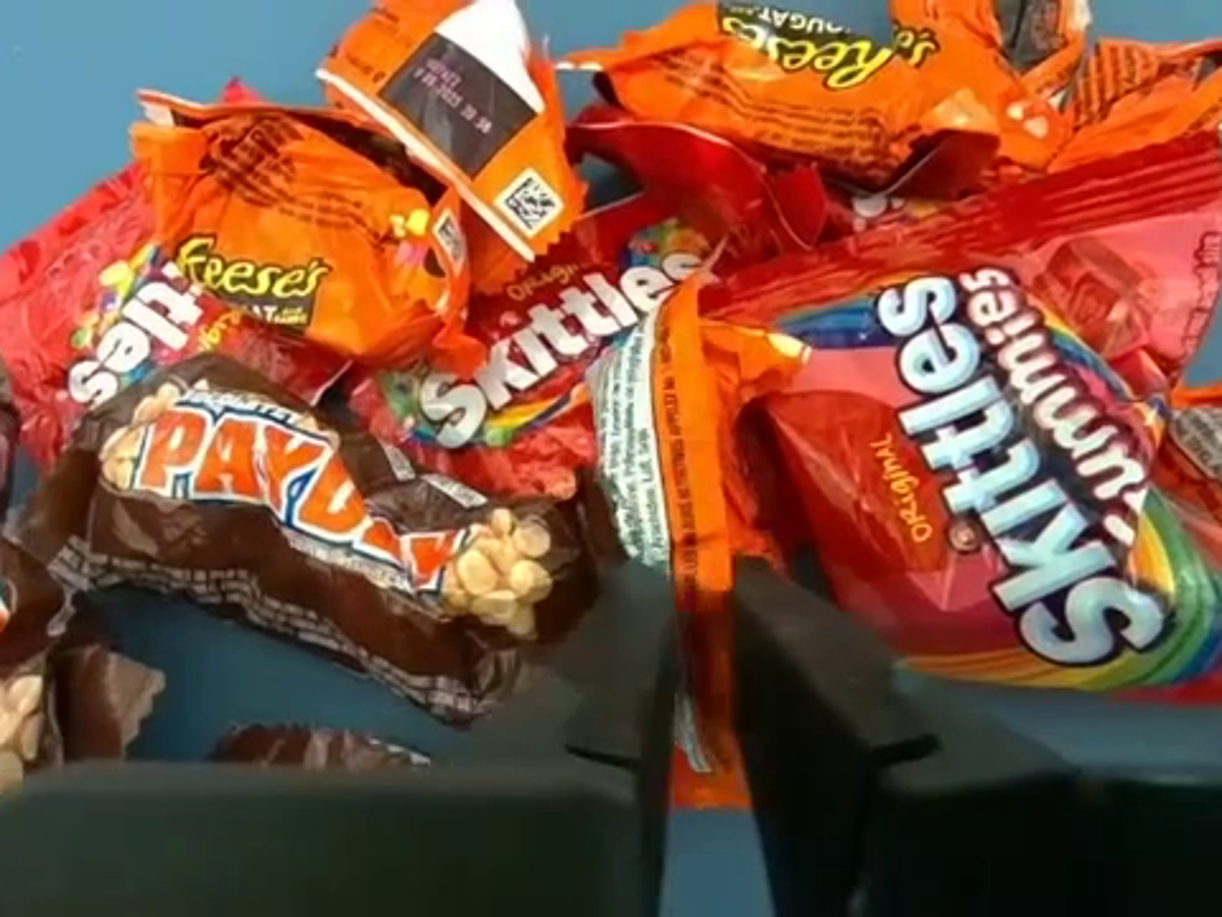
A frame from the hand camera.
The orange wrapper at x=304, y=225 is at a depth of 13.6 centimetres.
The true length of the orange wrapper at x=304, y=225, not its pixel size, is 6.3 centimetres.
